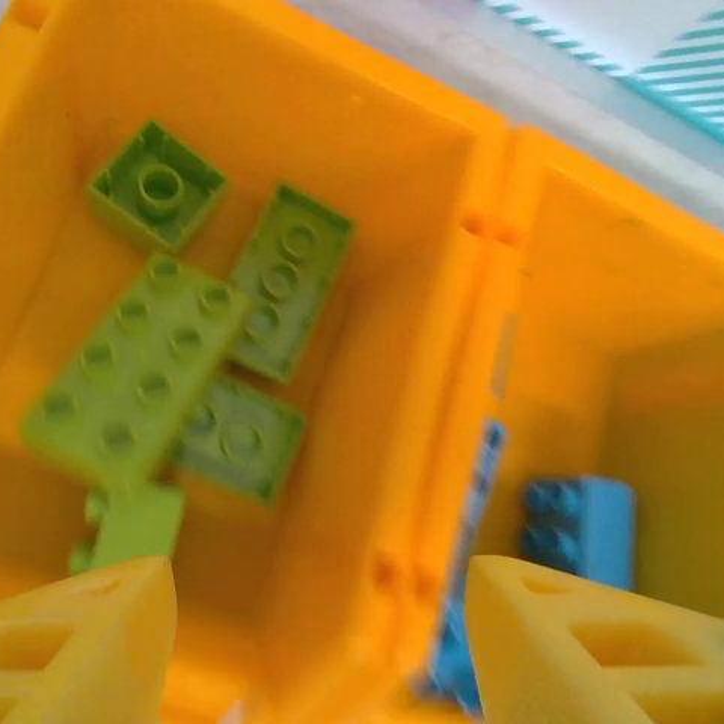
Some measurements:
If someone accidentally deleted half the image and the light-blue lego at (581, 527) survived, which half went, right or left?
left

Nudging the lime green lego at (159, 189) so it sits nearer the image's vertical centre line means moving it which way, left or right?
right

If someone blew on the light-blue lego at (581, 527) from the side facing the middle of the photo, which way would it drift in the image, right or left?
right

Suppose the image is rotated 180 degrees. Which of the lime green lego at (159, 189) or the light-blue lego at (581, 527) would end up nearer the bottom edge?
the lime green lego

